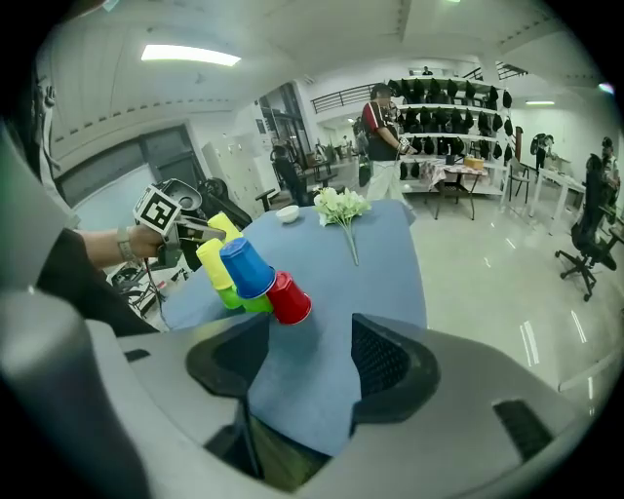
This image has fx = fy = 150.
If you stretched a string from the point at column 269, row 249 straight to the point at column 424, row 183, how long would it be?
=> ~237.6 cm
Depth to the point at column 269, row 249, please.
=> ~48.0 cm
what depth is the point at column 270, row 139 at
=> ~383.4 cm
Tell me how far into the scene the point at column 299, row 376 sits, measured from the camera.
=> ~16.8 cm
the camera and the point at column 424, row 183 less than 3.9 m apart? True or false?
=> true
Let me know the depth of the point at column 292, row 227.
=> ~56.9 cm
